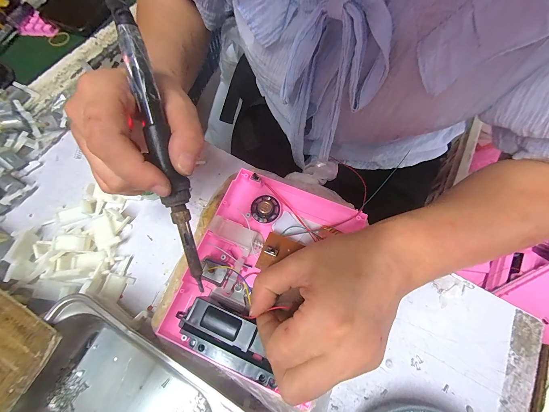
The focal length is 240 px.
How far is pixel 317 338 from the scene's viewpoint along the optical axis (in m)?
0.132

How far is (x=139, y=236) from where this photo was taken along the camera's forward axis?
0.873 ft

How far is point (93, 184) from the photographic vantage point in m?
0.272

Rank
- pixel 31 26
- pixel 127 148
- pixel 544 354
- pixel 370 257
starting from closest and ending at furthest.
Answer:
1. pixel 127 148
2. pixel 370 257
3. pixel 544 354
4. pixel 31 26

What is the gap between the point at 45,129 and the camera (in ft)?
1.005

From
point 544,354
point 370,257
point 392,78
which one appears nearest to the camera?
point 370,257

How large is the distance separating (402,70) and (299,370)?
0.229 m

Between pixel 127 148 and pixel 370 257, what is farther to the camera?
pixel 370 257

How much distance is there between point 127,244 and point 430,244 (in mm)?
287

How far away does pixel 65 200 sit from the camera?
0.283 m

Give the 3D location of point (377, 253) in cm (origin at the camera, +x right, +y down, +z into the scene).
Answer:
(6.9, 3.2, 16.3)

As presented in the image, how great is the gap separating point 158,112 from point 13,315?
0.206 m

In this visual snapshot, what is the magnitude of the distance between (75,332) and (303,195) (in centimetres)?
24.5

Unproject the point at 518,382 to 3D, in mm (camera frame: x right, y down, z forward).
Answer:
(221, 160, 219)

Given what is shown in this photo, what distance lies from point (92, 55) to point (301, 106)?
0.322m

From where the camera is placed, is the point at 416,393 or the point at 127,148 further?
the point at 416,393

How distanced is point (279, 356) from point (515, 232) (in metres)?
0.210

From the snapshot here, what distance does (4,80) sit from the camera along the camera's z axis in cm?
34.2

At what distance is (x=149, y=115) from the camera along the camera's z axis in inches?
6.25

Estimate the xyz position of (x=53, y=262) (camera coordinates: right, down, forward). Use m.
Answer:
(-0.215, 0.055, 0.235)

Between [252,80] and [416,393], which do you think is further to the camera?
[252,80]

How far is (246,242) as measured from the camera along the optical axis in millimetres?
223

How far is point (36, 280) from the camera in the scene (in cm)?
24.2
